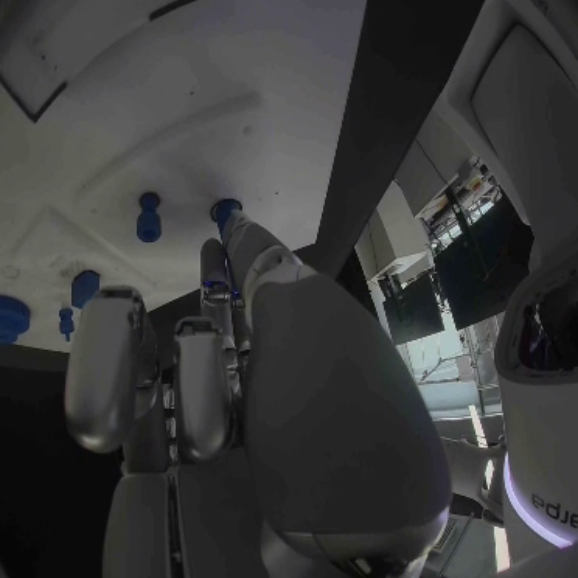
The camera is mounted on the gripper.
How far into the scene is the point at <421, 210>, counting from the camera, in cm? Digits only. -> 92.2
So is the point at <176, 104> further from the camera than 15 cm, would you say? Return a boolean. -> false
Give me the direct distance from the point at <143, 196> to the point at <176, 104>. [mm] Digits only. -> 47
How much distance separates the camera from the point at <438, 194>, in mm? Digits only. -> 815
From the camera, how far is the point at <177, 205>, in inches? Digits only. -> 4.6
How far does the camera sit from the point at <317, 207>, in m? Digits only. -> 0.194
